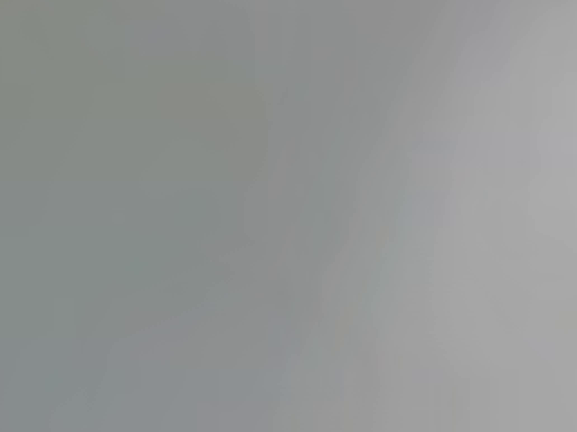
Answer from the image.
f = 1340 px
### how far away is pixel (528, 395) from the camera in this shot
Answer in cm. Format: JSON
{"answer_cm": 47.1}

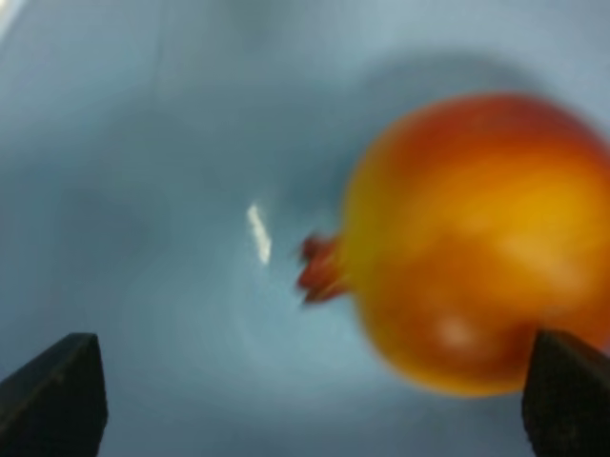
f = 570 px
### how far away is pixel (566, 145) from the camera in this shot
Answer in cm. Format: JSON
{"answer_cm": 13.2}

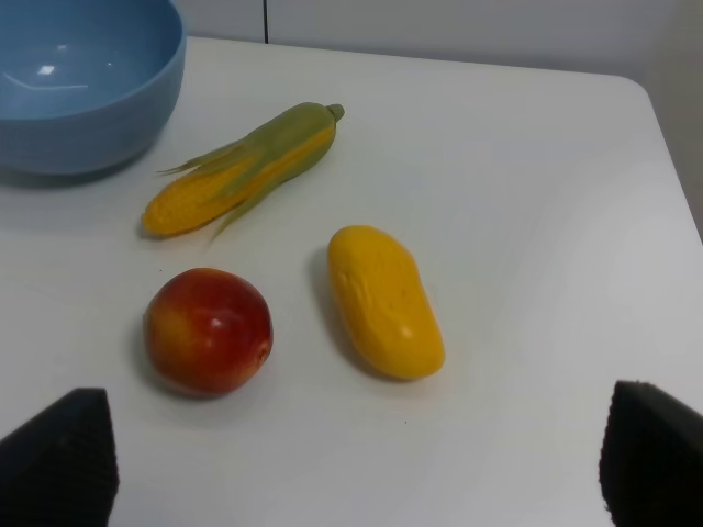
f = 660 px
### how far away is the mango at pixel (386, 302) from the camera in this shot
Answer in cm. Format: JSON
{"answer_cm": 42.3}

